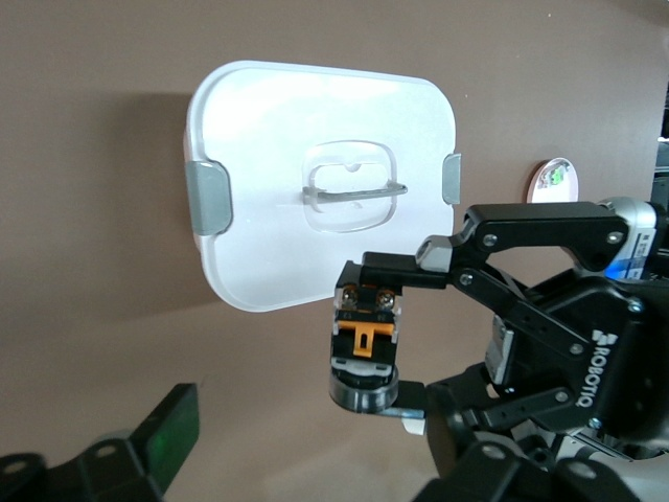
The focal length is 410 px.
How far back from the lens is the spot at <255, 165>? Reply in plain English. Estimated at 374 mm.
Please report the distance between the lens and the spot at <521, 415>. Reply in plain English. Roughly 218 mm.
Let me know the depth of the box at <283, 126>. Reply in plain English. Looks like 384 mm.
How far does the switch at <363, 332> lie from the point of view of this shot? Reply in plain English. About 205 mm from the camera.
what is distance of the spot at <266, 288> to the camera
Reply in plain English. Estimated at 403 mm.
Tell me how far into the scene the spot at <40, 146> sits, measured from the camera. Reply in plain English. That's 405 mm.
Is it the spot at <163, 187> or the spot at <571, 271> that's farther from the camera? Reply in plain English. Looks like the spot at <163, 187>.
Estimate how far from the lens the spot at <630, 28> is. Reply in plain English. Approximately 981 mm.
